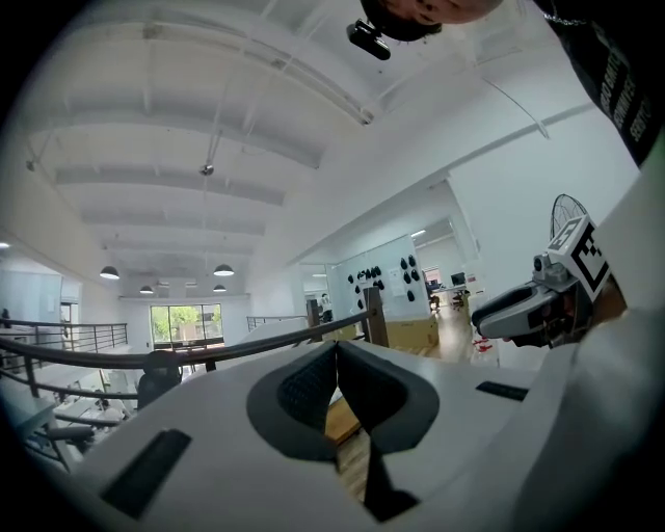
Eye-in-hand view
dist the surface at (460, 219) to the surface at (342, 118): 2.8 meters
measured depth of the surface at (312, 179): 2.6 meters
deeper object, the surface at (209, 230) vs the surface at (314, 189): the surface at (209, 230)
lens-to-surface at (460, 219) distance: 2.5 meters
